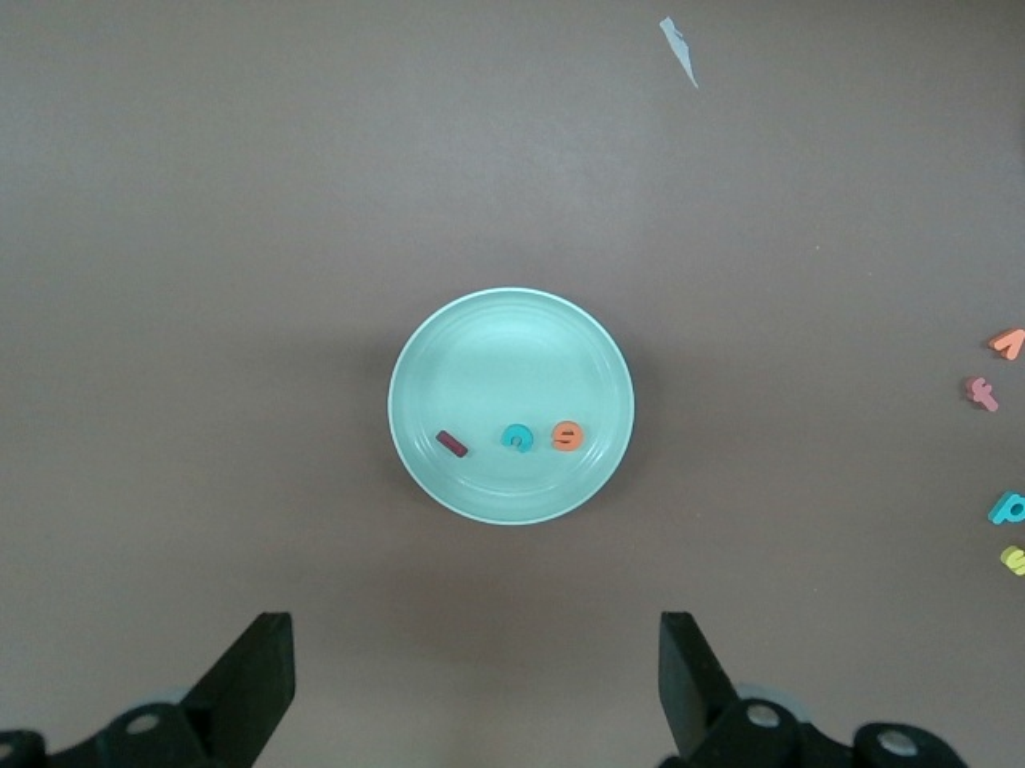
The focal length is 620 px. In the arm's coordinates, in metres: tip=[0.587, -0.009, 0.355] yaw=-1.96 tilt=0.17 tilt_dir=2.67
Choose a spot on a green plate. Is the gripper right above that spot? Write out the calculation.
Green plate: pixel (506, 356)
Going straight down, the gripper lands at: (510, 355)
Error right in the image ≈ -0.003 m
Error up in the image ≈ -0.001 m
Image right, in the arm's axes = (cos(yaw), sin(yaw)) = (cos(-1.96), sin(-1.96)) = (-0.379, -0.925)
Image up, in the arm's axes = (-sin(yaw), cos(yaw)) = (0.925, -0.379)
Move = error right · image right + error up · image up = -0.003 · (-0.379, -0.925) + (-0.001) · (0.925, -0.379) = (0.000, 0.003) m
Goal = tip + move = (0.587, -0.009) + (0.000, 0.003) = (0.587, -0.006) m
Length of the move = √(0.000² + 0.003²) = 0.003 m
Lined up (within 0.02 m)? 0.003 < 0.02, so yes
